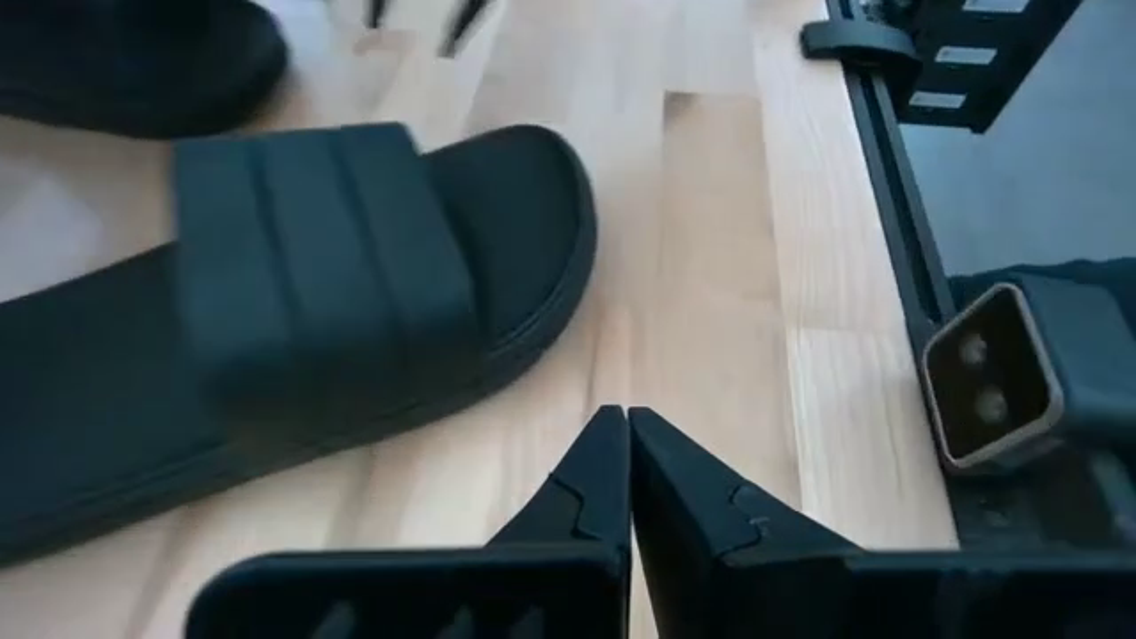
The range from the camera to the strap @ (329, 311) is 0.153m.
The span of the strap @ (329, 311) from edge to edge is 0.074m.
